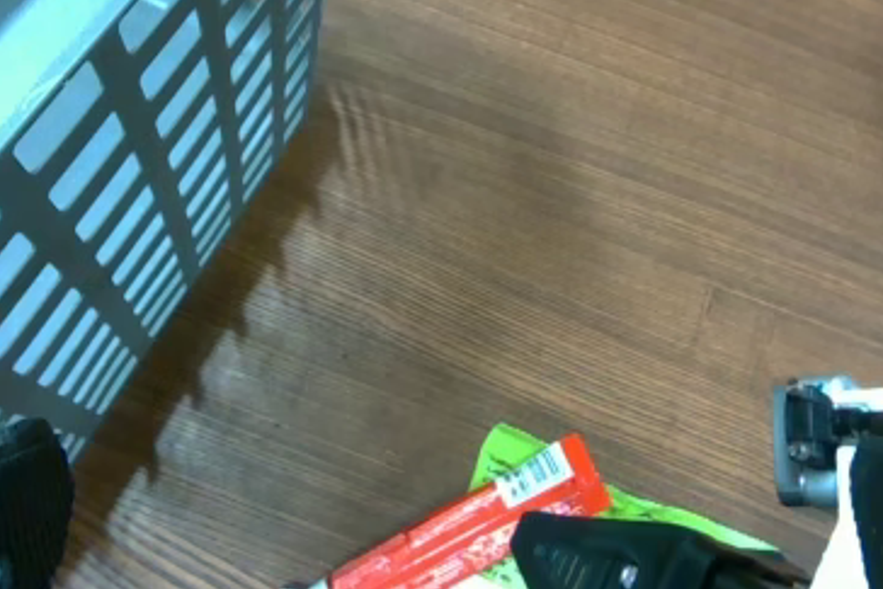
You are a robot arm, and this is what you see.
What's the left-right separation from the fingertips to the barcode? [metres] 0.034 meters to the right.
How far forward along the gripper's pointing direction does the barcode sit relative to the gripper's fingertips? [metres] 0.182 meters.
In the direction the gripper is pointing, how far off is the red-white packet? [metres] 0.163 meters.
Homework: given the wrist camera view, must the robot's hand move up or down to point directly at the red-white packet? Down.
